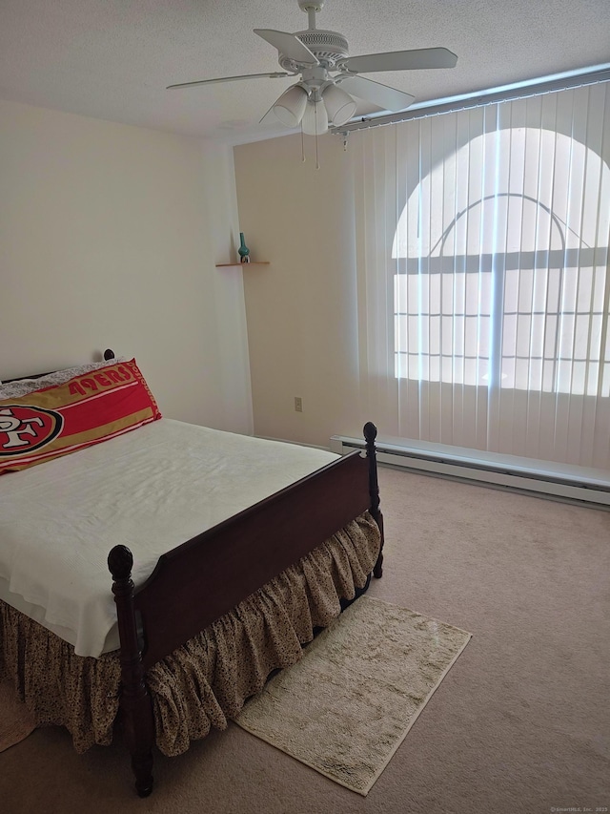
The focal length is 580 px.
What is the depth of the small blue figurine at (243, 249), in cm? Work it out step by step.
Edge pixels: (240, 232), (245, 263)
Actual size ≈ 24.2 cm
Apparent size = sqrt((245 - 240)^2 + (263 - 232)^2) = 31 px
Distance = focal length * actual size / apparent size = 580 * 24.2 / 31 = 452.8 cm
